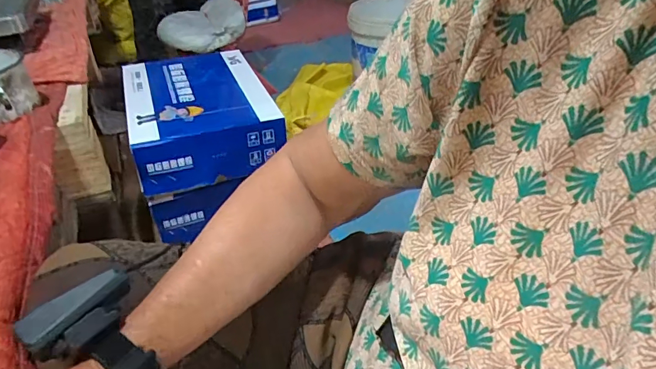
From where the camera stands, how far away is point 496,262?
24.1 centimetres

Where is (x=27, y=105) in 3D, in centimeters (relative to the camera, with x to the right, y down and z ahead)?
(-45.3, -11.9, 66.3)

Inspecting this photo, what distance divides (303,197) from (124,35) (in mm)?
2122

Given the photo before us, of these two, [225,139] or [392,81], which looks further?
[225,139]

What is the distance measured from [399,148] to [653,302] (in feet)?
0.53

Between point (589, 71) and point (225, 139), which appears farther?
point (225, 139)

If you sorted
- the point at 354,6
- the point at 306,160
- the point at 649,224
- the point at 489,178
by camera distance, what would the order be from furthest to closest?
the point at 354,6
the point at 306,160
the point at 489,178
the point at 649,224

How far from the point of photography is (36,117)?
2.106ft

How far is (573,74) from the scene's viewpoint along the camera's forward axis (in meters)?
0.21

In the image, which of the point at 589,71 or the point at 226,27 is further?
the point at 226,27

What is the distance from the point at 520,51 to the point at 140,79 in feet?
3.12

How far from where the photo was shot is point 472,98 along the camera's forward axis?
24.0cm

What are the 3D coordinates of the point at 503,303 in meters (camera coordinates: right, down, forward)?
(0.095, 0.064, 0.237)

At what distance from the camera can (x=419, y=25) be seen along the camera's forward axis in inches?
10.38

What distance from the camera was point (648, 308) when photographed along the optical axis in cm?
17.4

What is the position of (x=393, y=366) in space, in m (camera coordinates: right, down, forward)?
(0.048, 0.134, 0.323)

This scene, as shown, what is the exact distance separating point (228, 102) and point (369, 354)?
25.81 inches

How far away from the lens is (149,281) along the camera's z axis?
40.0cm

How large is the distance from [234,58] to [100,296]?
2.962 ft

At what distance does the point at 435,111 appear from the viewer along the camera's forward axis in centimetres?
27.7

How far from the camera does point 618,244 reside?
0.20 m

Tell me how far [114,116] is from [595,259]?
1.92m

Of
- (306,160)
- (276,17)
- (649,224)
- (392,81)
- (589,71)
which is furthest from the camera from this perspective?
(276,17)
